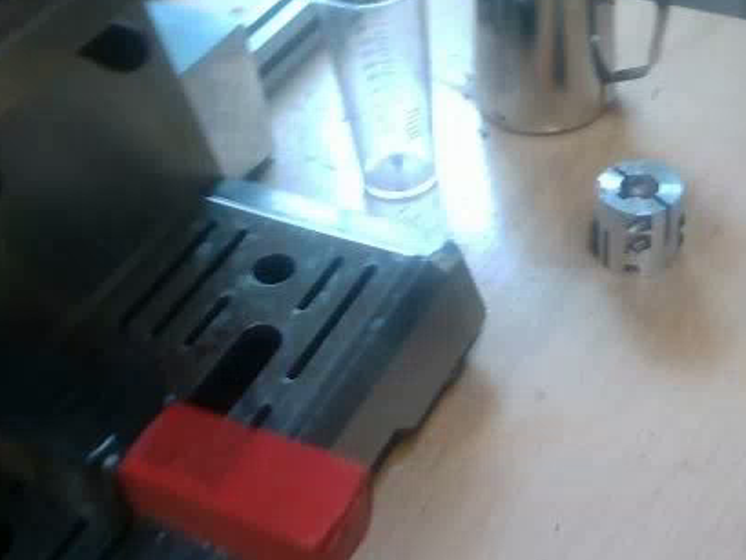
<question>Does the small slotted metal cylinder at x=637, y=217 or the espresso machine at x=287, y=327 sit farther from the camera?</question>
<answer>I'd go with the small slotted metal cylinder.</answer>
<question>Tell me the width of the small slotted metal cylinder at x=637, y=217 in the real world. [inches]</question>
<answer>About 1.7 in.</answer>
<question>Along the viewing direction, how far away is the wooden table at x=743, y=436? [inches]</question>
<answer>18.1 in or so.</answer>
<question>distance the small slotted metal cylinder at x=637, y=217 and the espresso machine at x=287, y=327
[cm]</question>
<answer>My estimate is 16.8 cm.</answer>
